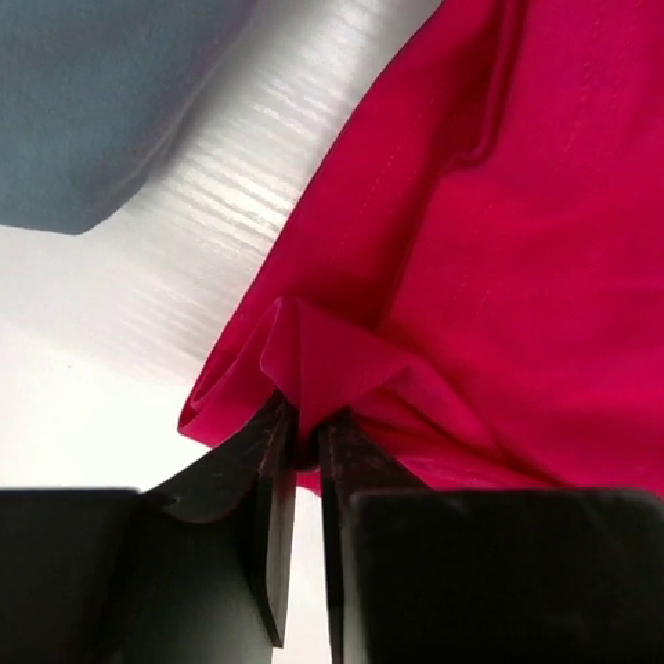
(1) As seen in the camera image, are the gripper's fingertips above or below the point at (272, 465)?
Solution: The gripper's fingertips appear above the point at (272, 465) in the camera image.
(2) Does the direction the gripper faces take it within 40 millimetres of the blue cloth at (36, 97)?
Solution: nope
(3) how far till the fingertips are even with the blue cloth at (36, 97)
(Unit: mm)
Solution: 17 millimetres more.
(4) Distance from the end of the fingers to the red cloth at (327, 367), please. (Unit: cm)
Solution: Roughly 2.2 centimetres.
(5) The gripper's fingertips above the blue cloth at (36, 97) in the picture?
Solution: Nope.
